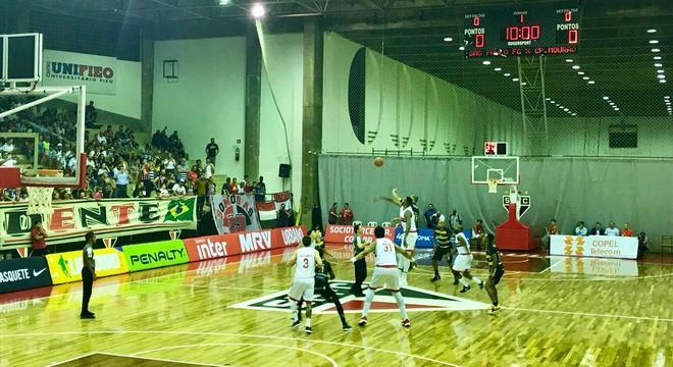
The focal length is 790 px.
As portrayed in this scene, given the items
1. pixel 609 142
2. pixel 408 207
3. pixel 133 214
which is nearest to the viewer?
pixel 408 207

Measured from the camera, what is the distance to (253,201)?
33.4 meters

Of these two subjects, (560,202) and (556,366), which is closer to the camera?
(556,366)

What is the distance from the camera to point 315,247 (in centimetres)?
1716

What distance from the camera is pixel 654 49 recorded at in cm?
3756

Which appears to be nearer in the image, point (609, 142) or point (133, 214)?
point (133, 214)

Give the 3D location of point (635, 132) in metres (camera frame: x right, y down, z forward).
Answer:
(16.96, -2.92, 44.97)

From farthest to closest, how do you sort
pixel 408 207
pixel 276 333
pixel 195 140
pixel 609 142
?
1. pixel 609 142
2. pixel 195 140
3. pixel 408 207
4. pixel 276 333

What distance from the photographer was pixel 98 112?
3694 centimetres

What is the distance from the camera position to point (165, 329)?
49.7 feet

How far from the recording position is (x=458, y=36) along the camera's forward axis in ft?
121

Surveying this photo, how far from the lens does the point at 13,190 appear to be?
2462 centimetres

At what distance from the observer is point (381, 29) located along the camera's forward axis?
36.1 metres

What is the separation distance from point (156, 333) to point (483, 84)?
90.4 feet

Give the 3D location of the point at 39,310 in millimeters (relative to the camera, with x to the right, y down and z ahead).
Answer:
(-6443, 2752, 17203)

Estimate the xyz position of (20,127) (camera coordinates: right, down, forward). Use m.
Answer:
(-9.69, -1.71, 24.38)

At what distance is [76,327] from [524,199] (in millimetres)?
23037

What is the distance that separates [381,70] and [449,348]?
84.4 feet

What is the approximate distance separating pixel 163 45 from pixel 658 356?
31.1 m

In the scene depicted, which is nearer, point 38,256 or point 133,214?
point 38,256

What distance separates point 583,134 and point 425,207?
10.3 meters

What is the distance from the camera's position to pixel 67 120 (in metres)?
26.3

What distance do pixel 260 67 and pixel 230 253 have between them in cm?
1174
